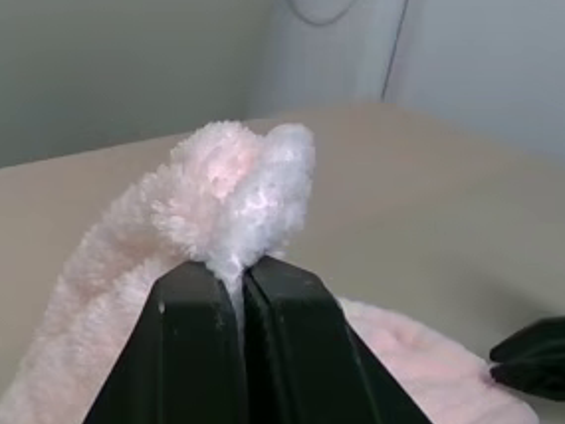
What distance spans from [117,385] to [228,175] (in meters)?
0.043

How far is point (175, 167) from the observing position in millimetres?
112

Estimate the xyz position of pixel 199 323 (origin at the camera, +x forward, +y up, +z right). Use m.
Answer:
(0.075, -0.011, -0.008)

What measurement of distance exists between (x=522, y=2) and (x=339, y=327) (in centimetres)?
90.6

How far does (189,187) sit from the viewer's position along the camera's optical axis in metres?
0.107

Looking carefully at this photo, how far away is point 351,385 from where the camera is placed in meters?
0.071

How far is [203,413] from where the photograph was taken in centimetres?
6.5

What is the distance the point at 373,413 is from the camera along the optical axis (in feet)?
0.226

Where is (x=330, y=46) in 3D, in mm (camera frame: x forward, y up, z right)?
(1059, 218, 59)

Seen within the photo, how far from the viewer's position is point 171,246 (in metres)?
0.103

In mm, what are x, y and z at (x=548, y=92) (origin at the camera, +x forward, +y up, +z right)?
(919, 132, 286)

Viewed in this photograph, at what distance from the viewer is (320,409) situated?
0.068m

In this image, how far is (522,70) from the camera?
929 mm

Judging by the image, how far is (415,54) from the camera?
0.995m
